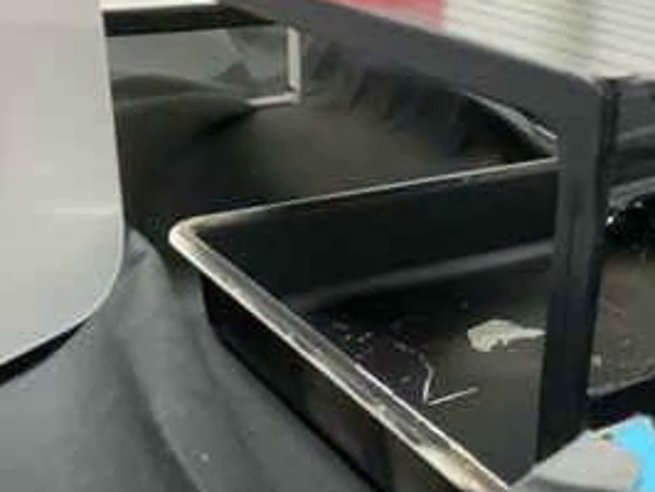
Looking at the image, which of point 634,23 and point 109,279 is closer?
point 634,23

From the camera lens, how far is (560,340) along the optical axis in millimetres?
256

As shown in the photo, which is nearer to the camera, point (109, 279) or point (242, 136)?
point (109, 279)

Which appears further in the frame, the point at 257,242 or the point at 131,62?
the point at 131,62

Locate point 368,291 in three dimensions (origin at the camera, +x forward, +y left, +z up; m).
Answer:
(0.511, -0.019, -0.021)

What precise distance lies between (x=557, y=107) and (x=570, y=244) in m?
0.031

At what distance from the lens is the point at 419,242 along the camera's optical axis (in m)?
0.522

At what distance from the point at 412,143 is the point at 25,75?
14.96 inches

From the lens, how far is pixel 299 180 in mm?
684

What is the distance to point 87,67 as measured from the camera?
435 mm

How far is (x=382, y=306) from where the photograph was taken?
1.628 ft

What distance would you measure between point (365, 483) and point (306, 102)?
523 millimetres

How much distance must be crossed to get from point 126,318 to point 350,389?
0.112 meters

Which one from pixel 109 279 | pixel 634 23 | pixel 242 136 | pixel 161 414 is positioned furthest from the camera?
pixel 242 136

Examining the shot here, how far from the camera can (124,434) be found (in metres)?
0.385

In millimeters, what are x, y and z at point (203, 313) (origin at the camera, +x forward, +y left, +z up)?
(483, 52, -29)

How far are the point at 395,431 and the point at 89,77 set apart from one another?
7.45 inches

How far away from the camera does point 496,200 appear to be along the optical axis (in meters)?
0.538

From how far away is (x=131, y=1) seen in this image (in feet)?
2.844

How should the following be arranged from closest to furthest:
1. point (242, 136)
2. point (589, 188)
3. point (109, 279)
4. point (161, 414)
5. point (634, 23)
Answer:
point (589, 188) → point (634, 23) → point (161, 414) → point (109, 279) → point (242, 136)

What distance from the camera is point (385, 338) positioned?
0.468 m

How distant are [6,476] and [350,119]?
483mm

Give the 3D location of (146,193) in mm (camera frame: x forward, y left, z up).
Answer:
(653, 100, 29)
